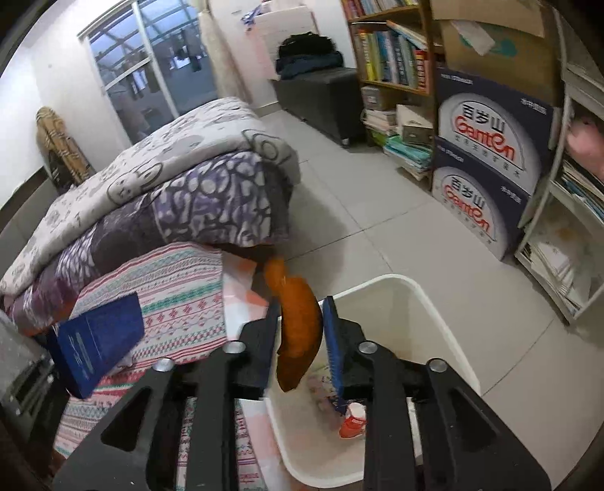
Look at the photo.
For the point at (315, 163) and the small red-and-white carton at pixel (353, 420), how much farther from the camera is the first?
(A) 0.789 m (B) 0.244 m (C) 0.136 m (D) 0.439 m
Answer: A
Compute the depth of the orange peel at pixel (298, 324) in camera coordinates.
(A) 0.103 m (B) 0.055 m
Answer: A
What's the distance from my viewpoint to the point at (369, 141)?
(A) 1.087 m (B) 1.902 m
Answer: A
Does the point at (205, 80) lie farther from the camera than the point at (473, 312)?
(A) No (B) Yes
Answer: B
